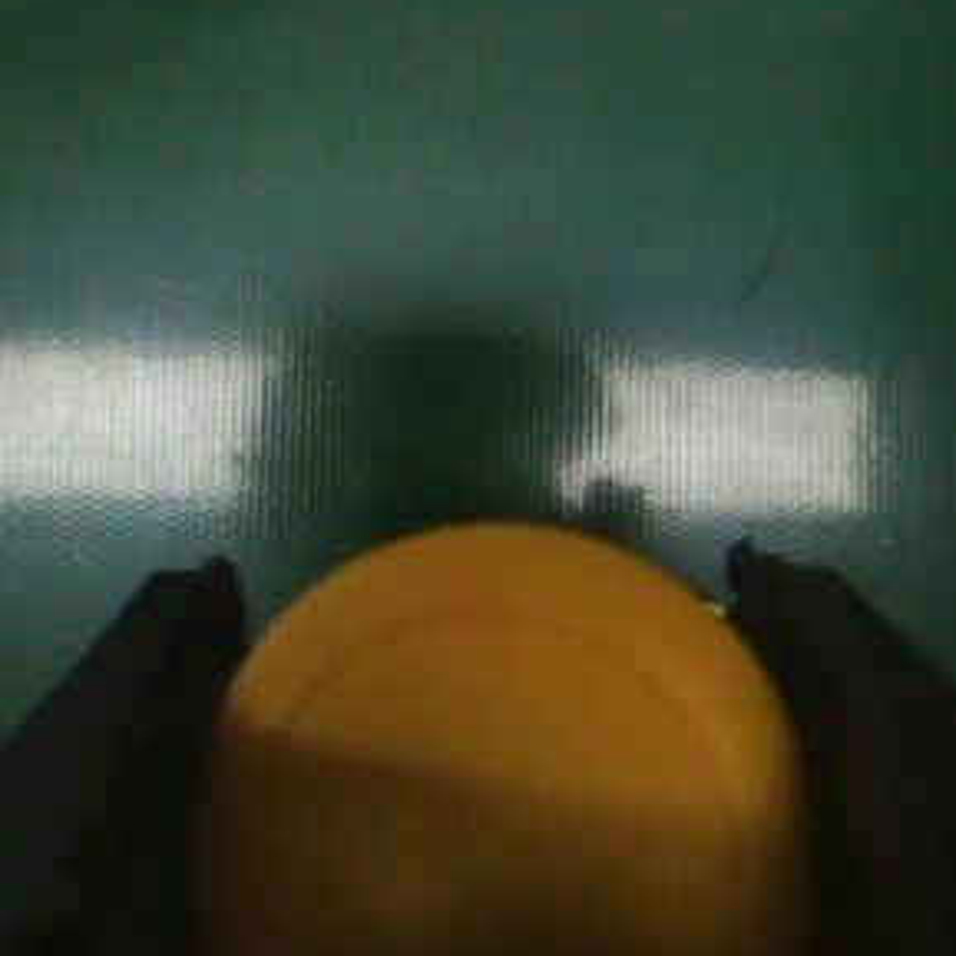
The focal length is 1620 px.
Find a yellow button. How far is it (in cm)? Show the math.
Location: (511, 795)
Endpoints: (203, 850), (805, 850)
Apparent size = 805 - 203 = 602 px
True size ~ 3.9 cm
Depth = focal length * true size / apparent size = 1620 * 3.9 / 602 = 10.5 cm
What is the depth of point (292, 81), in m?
0.187
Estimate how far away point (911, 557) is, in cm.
18.3
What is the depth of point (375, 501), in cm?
18.4
